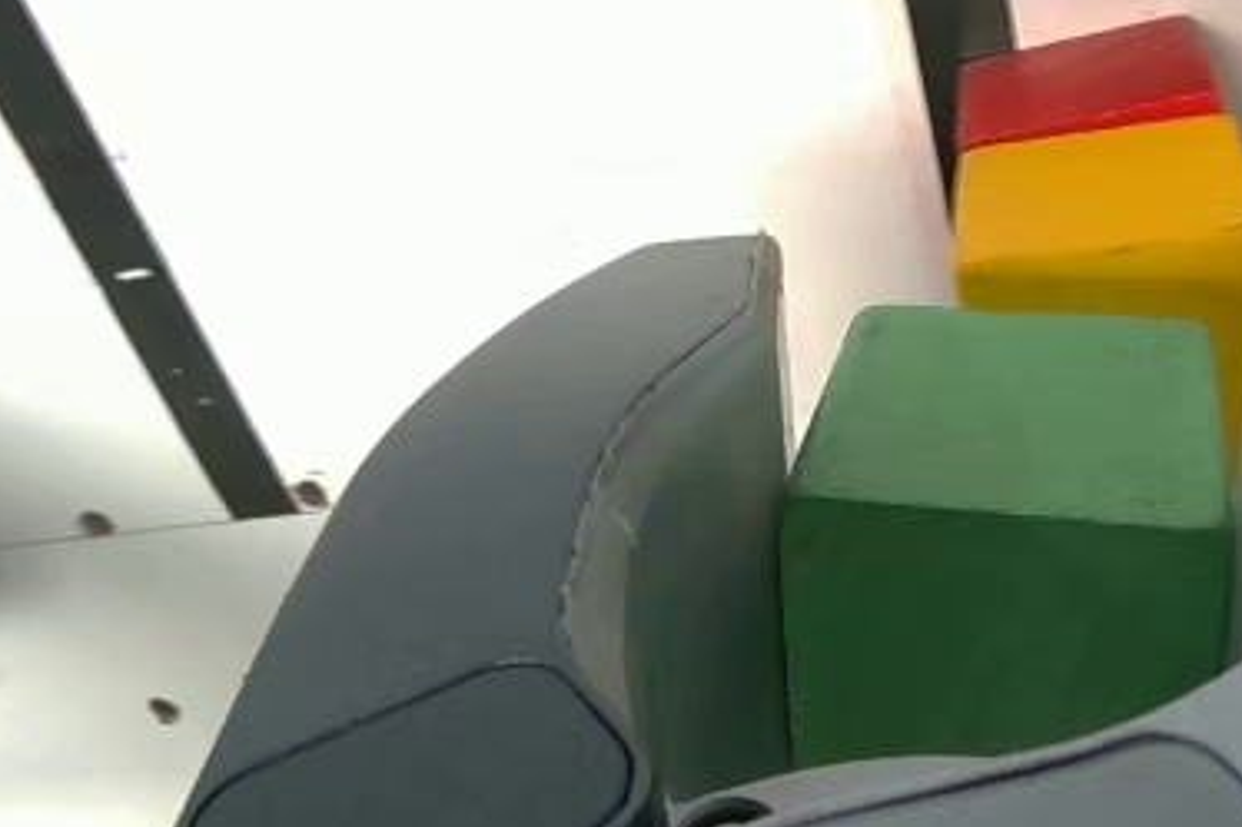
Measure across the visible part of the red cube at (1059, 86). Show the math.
Physical size ~ 4.0 cm
Edge pixels: (957, 102), (1210, 63)
Size in pixels = sqrt((1210 - 957)**2 + (102 - 63)**2) = 256 px
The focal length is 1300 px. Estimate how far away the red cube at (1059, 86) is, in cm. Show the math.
Distance = focal length * physical size / size in pixels = 1300 * 4.0 / 256 = 20.3 cm
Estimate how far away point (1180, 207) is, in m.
0.170
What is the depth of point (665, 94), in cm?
24.6
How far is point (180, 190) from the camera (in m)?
0.274
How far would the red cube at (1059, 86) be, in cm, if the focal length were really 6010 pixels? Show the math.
Distance = focal length * physical size / size in pixels = 6010 * 4.0 / 256 = 93.9 cm
